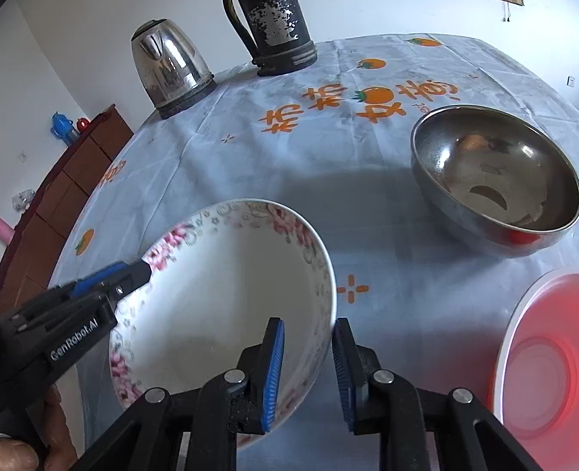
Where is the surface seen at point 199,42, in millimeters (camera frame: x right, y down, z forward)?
(-650, -1367, 1410)

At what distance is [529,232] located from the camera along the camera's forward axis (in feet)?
0.31

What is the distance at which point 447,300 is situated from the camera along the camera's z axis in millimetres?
141

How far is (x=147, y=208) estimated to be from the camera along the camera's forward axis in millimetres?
314

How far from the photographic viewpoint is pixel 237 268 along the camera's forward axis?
0.623ft

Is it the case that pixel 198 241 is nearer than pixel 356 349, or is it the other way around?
pixel 356 349

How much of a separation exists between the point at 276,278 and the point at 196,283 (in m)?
0.07

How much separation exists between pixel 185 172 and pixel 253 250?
0.674ft

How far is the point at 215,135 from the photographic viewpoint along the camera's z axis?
367mm

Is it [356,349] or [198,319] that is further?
[198,319]

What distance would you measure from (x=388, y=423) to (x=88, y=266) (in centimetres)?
40.1

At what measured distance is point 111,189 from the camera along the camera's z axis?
41.7 cm

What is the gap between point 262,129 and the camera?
328mm

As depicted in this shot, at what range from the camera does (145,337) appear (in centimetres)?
17.4

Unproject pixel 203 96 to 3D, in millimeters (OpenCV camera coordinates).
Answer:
(-199, -320, 526)

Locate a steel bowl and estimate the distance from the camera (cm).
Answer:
[496, 181], 14.5 cm

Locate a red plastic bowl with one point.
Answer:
(569, 374)

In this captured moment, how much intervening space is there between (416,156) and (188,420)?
0.17 m

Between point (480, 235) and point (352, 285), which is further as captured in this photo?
point (352, 285)
